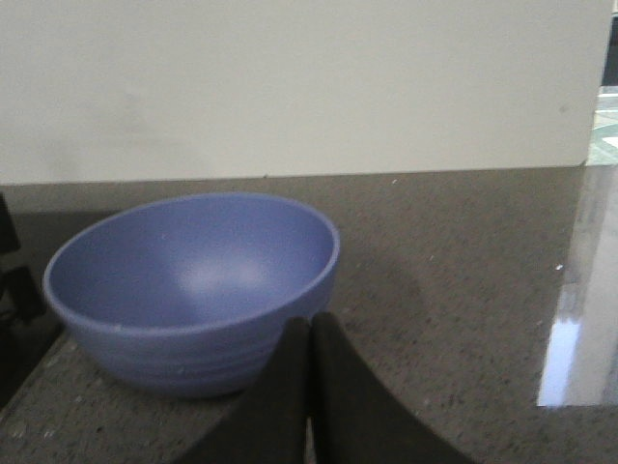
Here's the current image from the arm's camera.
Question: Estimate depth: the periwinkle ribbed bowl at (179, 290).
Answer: 12.4 inches

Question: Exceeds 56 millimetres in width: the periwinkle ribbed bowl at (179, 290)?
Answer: Yes

